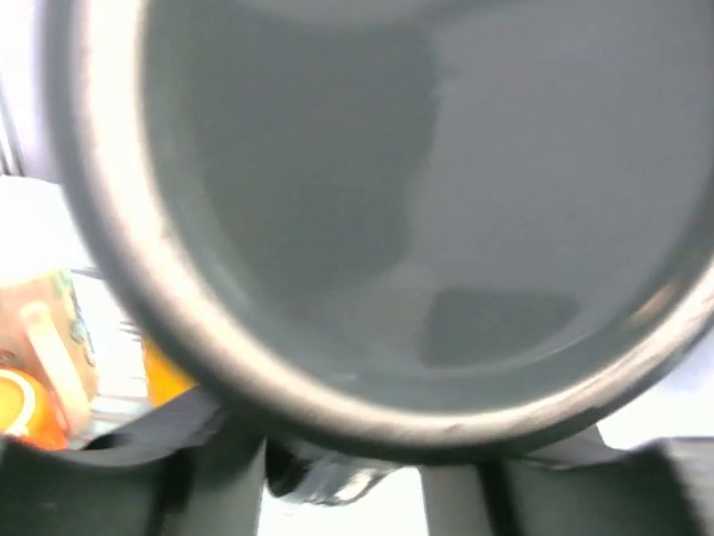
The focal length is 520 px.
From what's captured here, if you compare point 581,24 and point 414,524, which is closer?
point 581,24

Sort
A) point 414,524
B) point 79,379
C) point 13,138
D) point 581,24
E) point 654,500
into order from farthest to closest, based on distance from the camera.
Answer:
point 13,138 > point 414,524 > point 79,379 > point 581,24 > point 654,500

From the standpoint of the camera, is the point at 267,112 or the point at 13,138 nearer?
the point at 267,112

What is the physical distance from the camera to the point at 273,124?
2.46 inches

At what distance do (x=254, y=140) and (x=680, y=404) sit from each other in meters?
0.669

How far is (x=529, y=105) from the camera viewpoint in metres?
0.062

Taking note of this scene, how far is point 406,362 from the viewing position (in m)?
0.066

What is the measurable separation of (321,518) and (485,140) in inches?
16.75

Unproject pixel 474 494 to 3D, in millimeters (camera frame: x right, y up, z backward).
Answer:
(16, -31, -70)

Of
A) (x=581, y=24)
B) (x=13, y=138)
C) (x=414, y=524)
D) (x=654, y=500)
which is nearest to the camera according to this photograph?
(x=654, y=500)

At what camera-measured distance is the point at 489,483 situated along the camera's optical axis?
0.062m

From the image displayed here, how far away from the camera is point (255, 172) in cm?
6.2

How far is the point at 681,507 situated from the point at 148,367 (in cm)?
44.0

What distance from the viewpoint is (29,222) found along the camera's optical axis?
0.715 m

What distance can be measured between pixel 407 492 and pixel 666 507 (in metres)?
0.456

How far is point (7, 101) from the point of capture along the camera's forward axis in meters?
0.788

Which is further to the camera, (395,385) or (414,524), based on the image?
(414,524)

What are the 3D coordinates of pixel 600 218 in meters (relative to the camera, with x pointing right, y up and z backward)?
(0.030, 0.006, -0.065)

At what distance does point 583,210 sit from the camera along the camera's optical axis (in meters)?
0.065

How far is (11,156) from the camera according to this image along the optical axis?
829mm

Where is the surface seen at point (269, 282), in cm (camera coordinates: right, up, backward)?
(-1.1, -0.2, -6.2)

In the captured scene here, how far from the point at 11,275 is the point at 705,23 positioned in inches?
15.76
